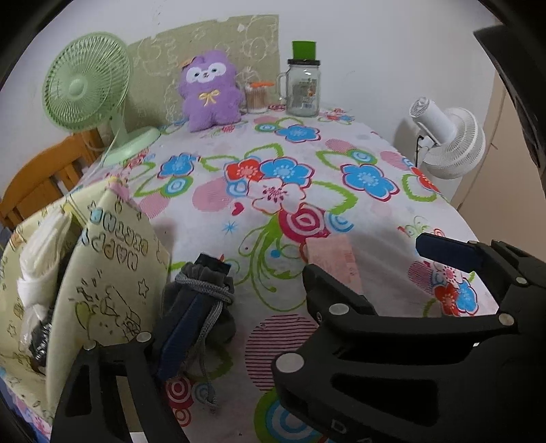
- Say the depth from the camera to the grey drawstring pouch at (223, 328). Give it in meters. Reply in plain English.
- The distance from the camera to the grey drawstring pouch at (223, 328) is 0.122 m.
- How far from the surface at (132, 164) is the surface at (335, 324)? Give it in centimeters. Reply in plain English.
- distance from the surface at (335, 324) to the surface at (132, 164) is roughly 44.3 cm
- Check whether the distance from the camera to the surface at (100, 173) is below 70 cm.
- Yep.
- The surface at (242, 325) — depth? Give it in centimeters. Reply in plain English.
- The surface at (242, 325) has a depth from the camera of 14.4 cm.
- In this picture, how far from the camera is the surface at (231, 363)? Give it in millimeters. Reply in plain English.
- The surface at (231, 363) is at a depth of 125 mm.
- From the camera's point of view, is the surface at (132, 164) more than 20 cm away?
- Yep.
